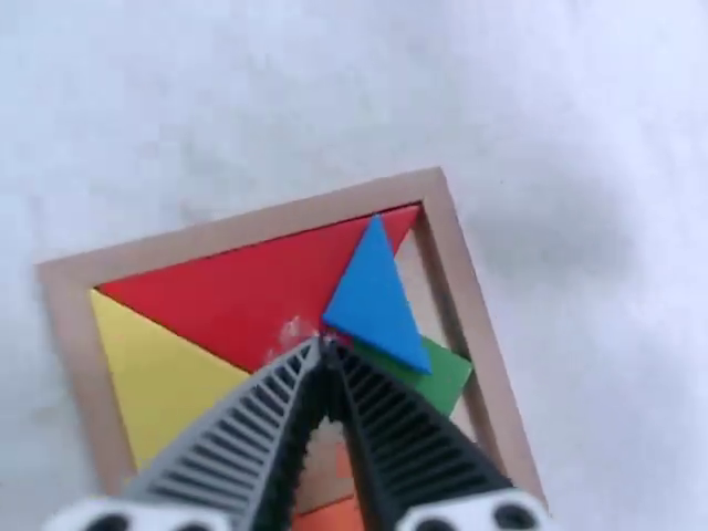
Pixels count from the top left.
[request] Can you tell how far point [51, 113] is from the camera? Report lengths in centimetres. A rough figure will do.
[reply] 14 centimetres.
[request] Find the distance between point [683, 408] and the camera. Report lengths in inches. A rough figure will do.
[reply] 6 inches.
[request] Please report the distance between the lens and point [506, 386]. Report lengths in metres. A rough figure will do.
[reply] 0.15 metres.
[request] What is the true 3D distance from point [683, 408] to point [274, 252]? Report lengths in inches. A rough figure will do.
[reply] 6 inches.
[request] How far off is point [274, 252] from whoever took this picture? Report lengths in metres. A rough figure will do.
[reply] 0.14 metres.
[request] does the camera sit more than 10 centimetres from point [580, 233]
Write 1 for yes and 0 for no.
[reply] 1
